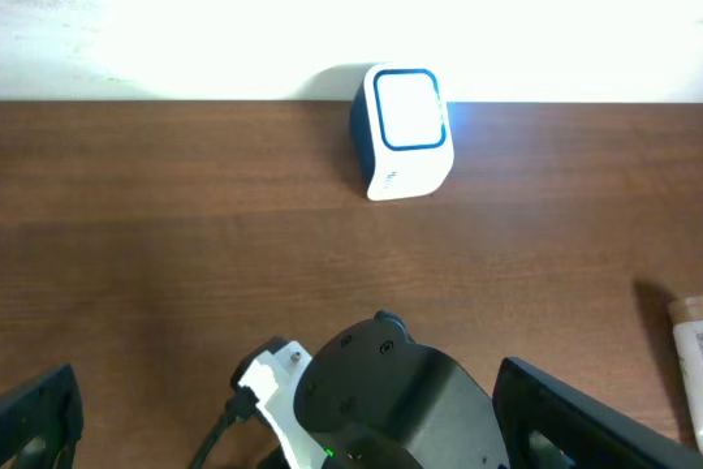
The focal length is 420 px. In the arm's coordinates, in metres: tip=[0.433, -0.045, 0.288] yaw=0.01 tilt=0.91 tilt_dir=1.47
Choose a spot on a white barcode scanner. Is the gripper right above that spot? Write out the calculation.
White barcode scanner: at (400, 129)
Going straight down, the gripper lands at: (238, 425)
Error right in the picture ≈ 0.148 m
Error up in the picture ≈ 0.282 m
Picture right, in the arm's axes = (cos(yaw), sin(yaw)) = (cos(0.01), sin(0.01)) = (1.000, 0.010)
Picture up, in the arm's axes = (-sin(yaw), cos(yaw)) = (-0.010, 1.000)
Move = error right × picture right + error up × picture up = 0.148 × (1.000, 0.010) + 0.282 × (-0.010, 1.000) = (0.145, 0.283) m
Goal = tip + move = (0.433, -0.045) + (0.145, 0.283) = (0.578, 0.238) m
Distance to move = √(0.145² + 0.283²) = 0.318 m
Lined up (within 0.02 m)? 0.318 ≥ 0.02, so no
